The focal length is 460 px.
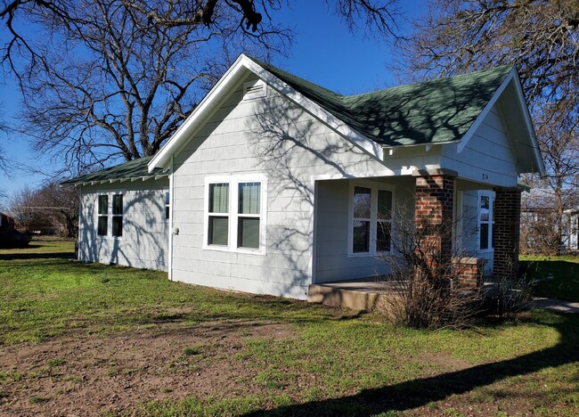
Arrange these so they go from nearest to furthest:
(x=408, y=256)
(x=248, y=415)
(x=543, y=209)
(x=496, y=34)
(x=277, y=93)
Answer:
(x=248, y=415) < (x=408, y=256) < (x=277, y=93) < (x=496, y=34) < (x=543, y=209)

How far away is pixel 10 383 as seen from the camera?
451 centimetres

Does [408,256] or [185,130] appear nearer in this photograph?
[408,256]

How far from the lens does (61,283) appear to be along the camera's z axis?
1102 cm

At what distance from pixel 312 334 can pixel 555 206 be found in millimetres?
23231

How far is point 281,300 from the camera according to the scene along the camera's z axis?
9070 millimetres

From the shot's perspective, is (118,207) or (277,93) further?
(118,207)

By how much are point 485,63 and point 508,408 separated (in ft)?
40.5

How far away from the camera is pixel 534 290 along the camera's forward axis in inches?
403

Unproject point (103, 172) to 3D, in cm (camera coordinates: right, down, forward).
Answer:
(-704, -137, 1731)

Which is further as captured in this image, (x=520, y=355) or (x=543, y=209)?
(x=543, y=209)

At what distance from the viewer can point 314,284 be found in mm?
8898

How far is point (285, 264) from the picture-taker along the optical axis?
30.7 feet

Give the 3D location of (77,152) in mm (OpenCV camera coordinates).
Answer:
(-11385, -2996, 24594)

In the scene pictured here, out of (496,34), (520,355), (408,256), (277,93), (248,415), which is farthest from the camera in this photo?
(496,34)

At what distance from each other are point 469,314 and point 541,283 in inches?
236

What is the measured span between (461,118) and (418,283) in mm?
2990

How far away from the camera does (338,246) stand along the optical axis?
9484mm

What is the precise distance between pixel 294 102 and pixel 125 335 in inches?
212

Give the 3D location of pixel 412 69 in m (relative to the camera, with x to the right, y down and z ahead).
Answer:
(4.32, -4.89, 16.02)

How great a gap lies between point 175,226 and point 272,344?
6459 mm

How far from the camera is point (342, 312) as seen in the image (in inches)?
317

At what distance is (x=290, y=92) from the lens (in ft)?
29.7
